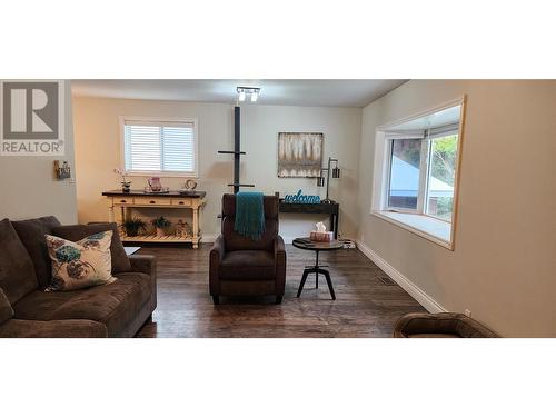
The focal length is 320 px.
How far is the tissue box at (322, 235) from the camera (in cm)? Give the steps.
Opposite edges: (310, 236), (332, 236)
Actual span ≈ 23.8 cm
Span in pixels = 332 - 310 = 22 px
Distance from the camera = focal length × actual span / span in pixels = 320 × 23.8 / 22 = 346.2 cm
